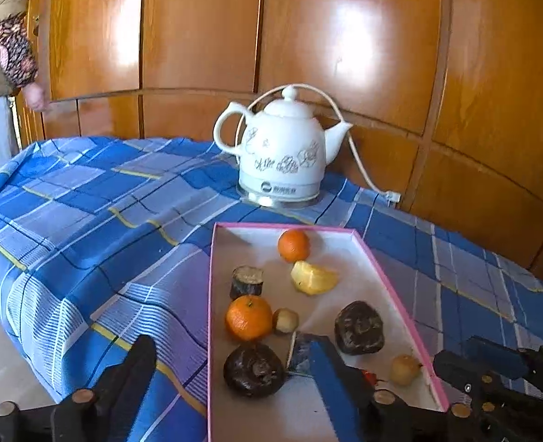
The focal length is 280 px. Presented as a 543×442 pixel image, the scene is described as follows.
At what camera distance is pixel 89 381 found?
172 millimetres

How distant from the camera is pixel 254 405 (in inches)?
6.95

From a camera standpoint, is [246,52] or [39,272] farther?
[246,52]

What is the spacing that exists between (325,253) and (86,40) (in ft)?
3.43

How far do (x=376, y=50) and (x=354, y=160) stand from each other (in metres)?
0.25

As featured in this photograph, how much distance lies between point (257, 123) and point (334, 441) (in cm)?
43.0

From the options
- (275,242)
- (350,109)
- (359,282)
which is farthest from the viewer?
(350,109)

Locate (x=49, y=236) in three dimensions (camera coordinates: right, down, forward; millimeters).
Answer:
(-316, 11, 316)

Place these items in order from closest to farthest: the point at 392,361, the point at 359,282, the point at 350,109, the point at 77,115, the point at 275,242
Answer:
the point at 392,361 < the point at 359,282 < the point at 275,242 < the point at 350,109 < the point at 77,115

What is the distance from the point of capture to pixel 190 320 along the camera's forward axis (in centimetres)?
23.0

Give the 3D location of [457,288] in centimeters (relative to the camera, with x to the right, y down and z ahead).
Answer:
(29.2, 8.8, 36.0)

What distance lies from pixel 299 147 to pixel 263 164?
0.206ft

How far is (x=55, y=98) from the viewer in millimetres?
880

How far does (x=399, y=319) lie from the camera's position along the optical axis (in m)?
0.25

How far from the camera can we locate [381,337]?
8.78 inches

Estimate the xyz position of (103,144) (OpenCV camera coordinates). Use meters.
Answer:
(-0.486, -0.248, 0.720)

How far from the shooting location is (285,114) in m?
0.43

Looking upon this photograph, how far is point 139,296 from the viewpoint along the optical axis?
0.823ft

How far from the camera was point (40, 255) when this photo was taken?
27.9 cm

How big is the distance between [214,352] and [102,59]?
0.98 metres

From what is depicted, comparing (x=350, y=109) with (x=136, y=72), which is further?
(x=136, y=72)

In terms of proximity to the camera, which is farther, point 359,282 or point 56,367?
point 359,282

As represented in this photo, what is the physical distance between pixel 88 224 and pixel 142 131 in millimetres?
559
